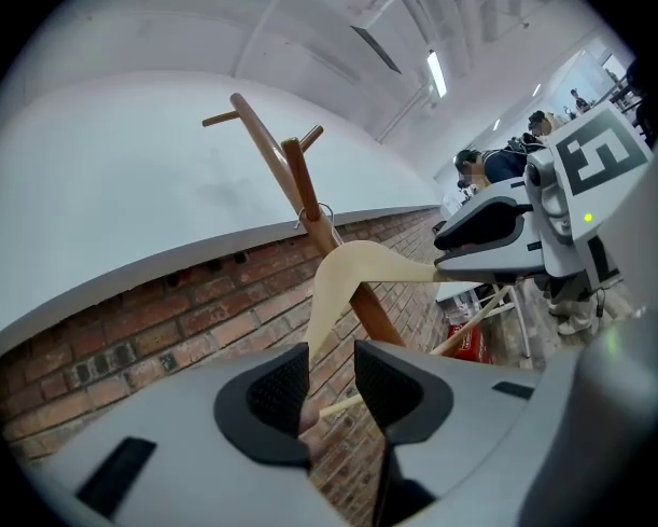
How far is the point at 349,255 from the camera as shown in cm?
17.3

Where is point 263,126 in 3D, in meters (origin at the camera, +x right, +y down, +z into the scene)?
(-0.123, -0.259, 0.242)

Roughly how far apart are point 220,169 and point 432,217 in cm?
274.3

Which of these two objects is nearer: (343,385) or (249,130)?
(249,130)

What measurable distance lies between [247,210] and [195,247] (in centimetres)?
14.5

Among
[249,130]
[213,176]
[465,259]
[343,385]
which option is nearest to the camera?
[465,259]

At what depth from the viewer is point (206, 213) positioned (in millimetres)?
291

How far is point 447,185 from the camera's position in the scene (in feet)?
11.922

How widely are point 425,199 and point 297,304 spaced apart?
2223mm

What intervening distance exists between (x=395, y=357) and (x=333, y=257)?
115 millimetres

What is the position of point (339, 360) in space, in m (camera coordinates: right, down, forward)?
(0.033, 0.289, 0.440)

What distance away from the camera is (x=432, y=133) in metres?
2.750

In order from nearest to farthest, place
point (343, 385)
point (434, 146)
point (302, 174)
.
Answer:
point (302, 174) < point (343, 385) < point (434, 146)

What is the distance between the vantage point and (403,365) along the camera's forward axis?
0.071m

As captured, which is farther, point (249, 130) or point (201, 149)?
point (201, 149)

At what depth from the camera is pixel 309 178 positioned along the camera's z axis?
16.6 cm

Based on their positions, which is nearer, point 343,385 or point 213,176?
point 213,176

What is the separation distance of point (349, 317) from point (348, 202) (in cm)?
46.1

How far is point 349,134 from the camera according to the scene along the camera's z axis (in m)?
1.428

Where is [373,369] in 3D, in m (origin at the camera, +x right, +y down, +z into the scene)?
(0.028, 0.066, 0.089)

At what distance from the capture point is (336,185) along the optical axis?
67.7 centimetres

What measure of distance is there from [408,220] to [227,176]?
4.895 feet

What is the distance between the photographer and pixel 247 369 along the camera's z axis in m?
0.068
